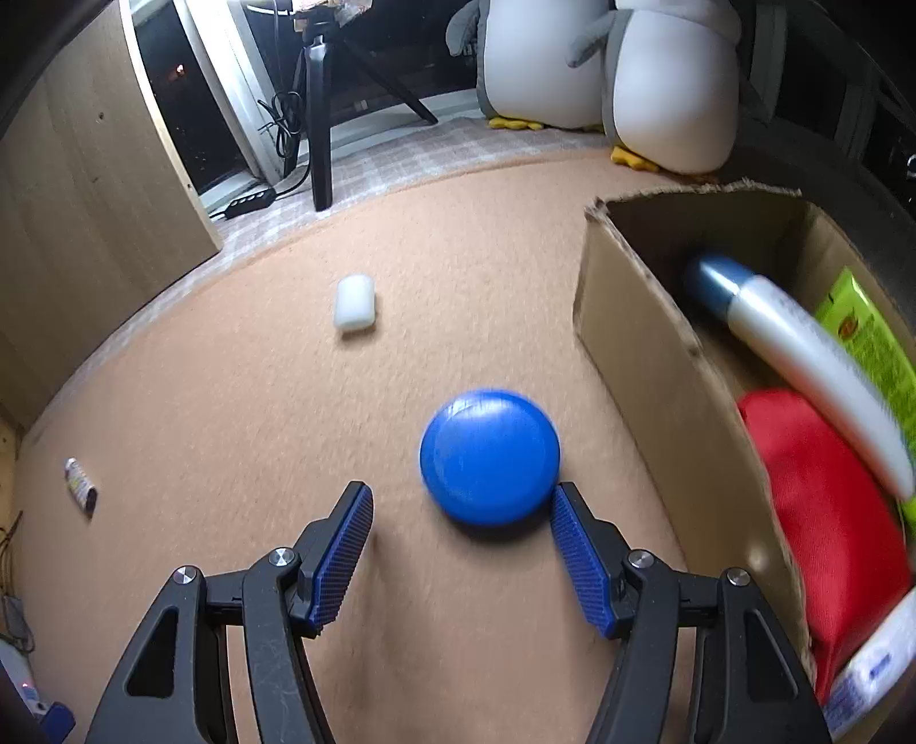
Prompt: Determine whether the cardboard box at (672, 368) must move left or right to become horizontally centred in the image.
Response: left

Prompt: Is the round blue lid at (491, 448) found to the left or right of the cardboard box at (672, 368) in this wrist-cam image?
Response: left

Prompt: With an aperture of 7 centimeters, is the gripper too narrow for the round blue lid? Answer yes or no.
Response: no

Prompt: Taking the cardboard box at (672, 368) as the reference, is the round blue lid closer or farther from the camera's point of view?
Response: farther

